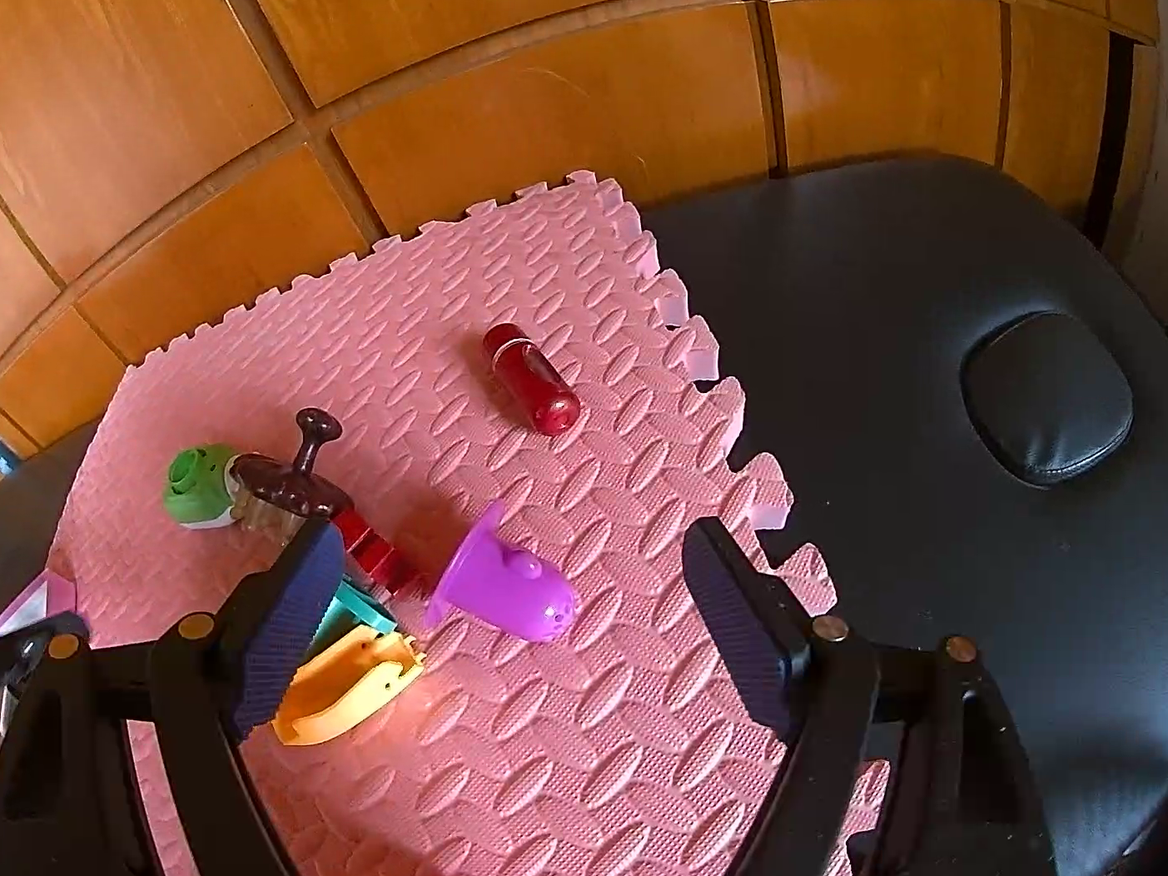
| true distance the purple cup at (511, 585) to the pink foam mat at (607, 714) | 2.4 in |
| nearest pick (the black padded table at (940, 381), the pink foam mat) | The pink foam mat |
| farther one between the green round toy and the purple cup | The green round toy |
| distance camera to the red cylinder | 9.6 in |
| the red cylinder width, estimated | 1.0 in |
